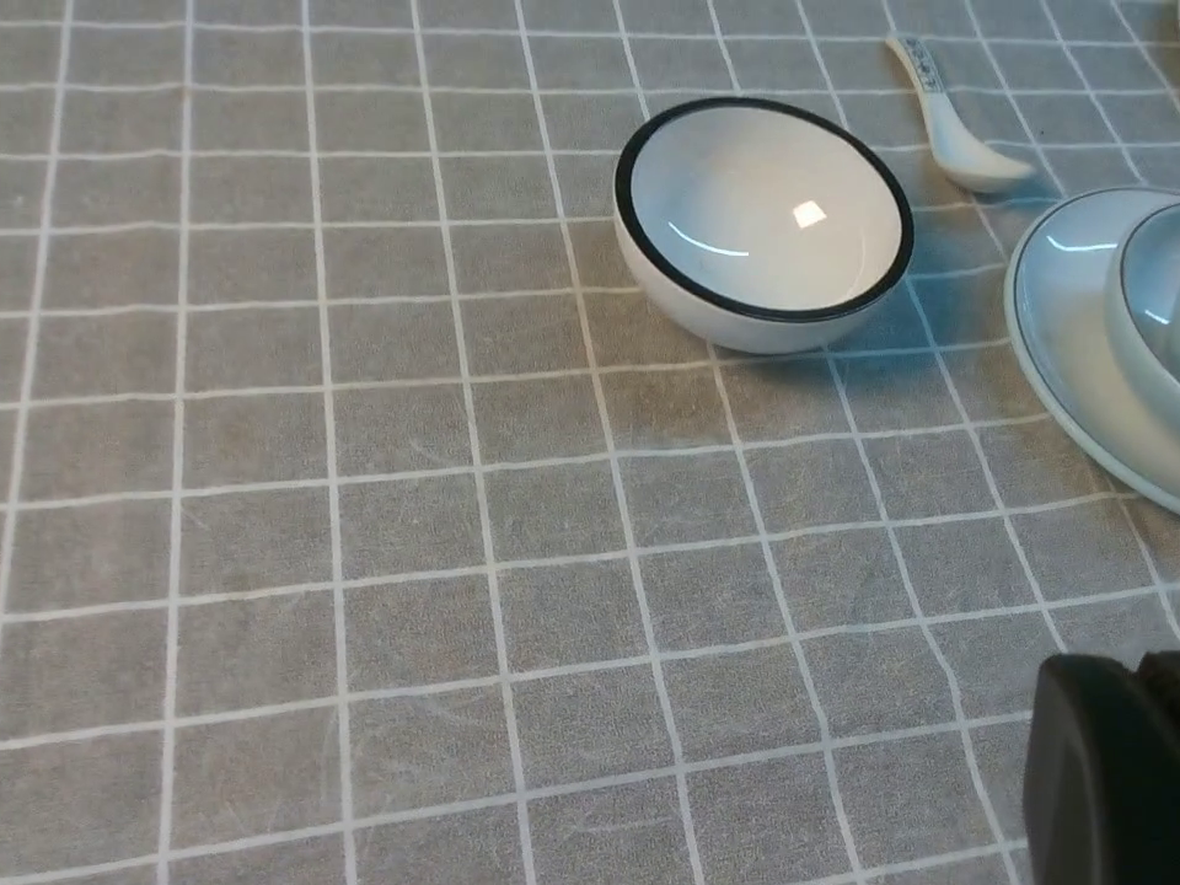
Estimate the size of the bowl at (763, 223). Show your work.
Physical size ≈ 11.3 cm
Opposite edges: (616, 225), (911, 225)
Size in pixels = 911 - 616 = 295 px
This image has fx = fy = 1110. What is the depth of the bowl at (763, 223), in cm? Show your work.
Distance from the camera = focal length × physical size / size in pixels = 1110 × 11.3 / 295 = 42.5 cm
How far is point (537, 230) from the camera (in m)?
0.457
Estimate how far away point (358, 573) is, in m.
0.361
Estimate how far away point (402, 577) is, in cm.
36.3
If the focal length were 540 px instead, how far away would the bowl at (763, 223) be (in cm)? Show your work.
Distance from the camera = focal length × physical size / size in pixels = 540 × 11.3 / 295 = 20.7 cm
